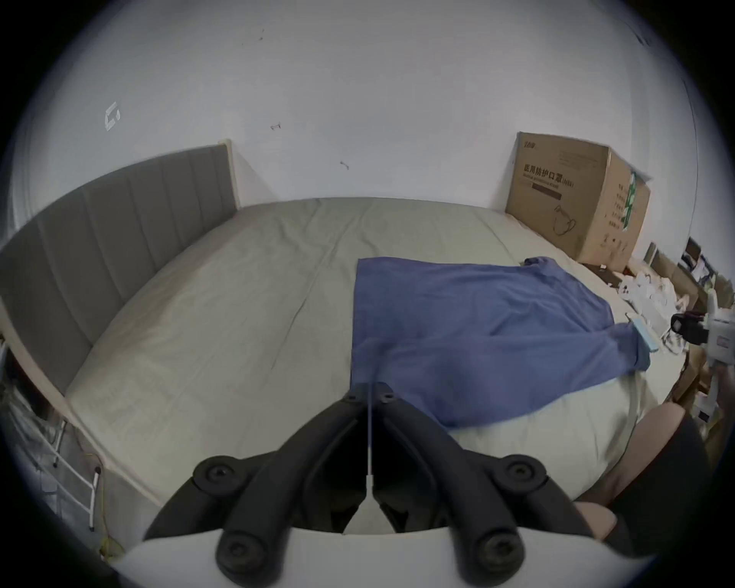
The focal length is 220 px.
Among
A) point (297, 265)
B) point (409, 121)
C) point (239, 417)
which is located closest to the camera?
point (239, 417)

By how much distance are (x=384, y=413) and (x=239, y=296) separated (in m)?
0.383

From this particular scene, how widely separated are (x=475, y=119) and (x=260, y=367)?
1281 millimetres

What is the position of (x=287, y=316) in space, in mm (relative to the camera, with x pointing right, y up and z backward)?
(-126, -34, -325)

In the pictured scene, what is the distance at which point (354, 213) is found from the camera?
75.4cm

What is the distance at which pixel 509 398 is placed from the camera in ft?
0.685

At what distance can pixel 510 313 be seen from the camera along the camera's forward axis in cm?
32.9

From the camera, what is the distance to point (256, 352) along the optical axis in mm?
267

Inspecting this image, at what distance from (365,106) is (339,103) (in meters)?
0.116

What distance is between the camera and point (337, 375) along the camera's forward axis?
0.247 meters

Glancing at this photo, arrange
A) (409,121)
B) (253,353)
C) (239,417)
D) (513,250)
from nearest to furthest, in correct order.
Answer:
(239,417) < (253,353) < (513,250) < (409,121)

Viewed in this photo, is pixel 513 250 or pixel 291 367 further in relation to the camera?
pixel 513 250

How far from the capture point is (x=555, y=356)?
24.8 centimetres

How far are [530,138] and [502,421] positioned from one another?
1.256 metres

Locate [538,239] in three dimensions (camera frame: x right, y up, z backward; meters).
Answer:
(0.703, 0.228, -0.703)

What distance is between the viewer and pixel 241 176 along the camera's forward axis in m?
0.895

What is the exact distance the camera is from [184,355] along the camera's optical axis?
0.248 m

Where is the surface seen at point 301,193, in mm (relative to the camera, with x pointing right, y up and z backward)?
(-332, 510, -988)

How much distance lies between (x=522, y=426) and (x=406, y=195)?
3.489 feet

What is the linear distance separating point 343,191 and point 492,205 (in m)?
0.825

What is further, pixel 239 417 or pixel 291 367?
pixel 291 367

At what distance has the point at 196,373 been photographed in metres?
0.227
